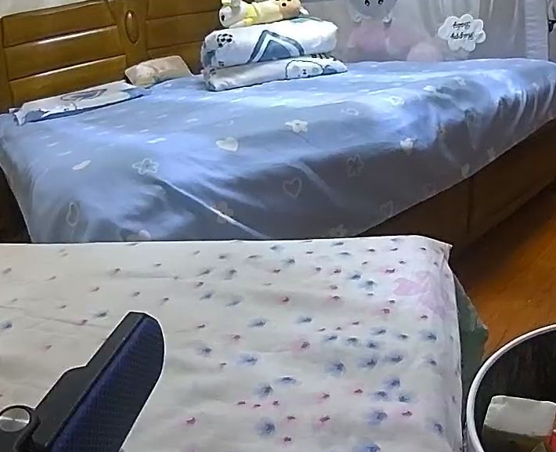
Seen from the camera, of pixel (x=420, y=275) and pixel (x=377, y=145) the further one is pixel (x=377, y=145).
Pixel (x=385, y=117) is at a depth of 92.7 centimetres.
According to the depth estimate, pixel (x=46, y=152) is 88.7 centimetres from the camera.
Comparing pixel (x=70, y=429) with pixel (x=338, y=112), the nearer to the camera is pixel (x=70, y=429).
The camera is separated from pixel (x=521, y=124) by 122.7 centimetres.
